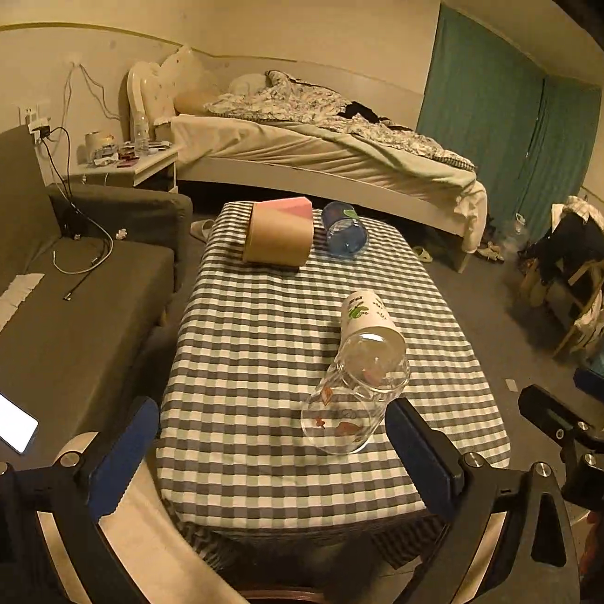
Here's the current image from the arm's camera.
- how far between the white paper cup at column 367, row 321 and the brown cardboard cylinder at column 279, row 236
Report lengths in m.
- 0.172 meters
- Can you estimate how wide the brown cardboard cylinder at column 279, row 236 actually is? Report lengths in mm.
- 89 millimeters
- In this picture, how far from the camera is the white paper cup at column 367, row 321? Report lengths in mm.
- 267 millimeters
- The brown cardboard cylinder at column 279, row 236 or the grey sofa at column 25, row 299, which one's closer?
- the brown cardboard cylinder
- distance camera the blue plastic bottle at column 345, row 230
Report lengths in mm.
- 434 millimeters
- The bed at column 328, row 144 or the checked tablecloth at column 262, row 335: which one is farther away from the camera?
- the bed
